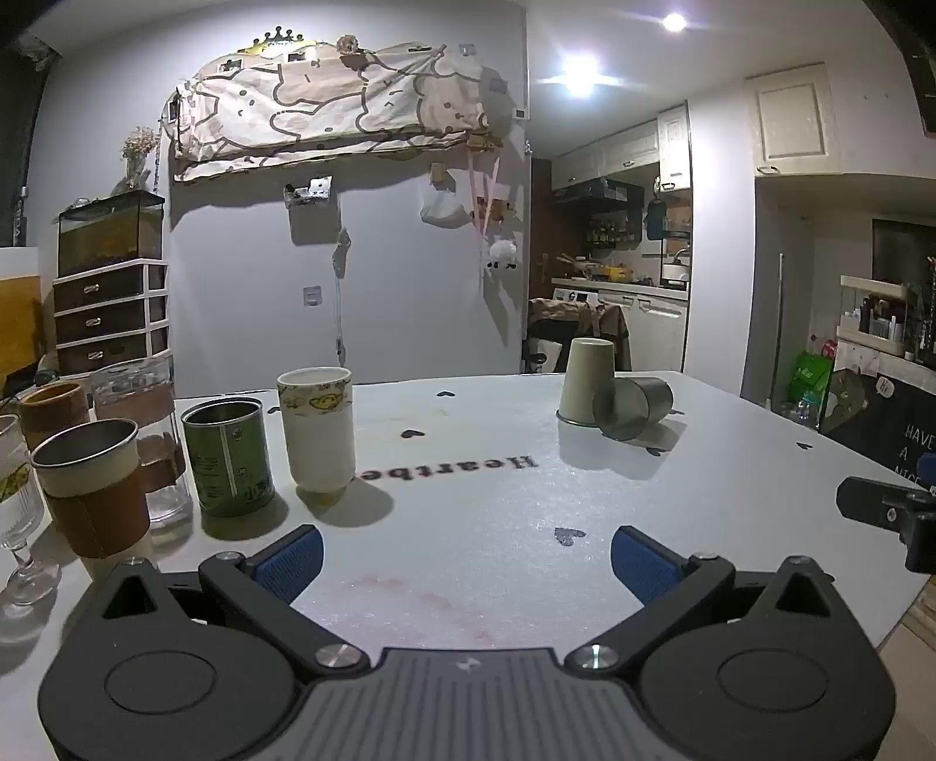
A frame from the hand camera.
Which horizontal direction in the image must a gripper holding the white printed cup seen at (319,431) go to deliver it to the brown-sleeved steel cup seen at (94,486), left or right?
1. left 2. right
1
Is a rightward sweep from the image centre the one that risks meeting the white printed cup seen at (319,431)?
1. no 2. yes
1
Which of the brown-sleeved steel cup seen at (94,486) or the white printed cup seen at (319,431) could a straight wire from the camera reach only using the longer length?
1. the brown-sleeved steel cup 2. the white printed cup
2
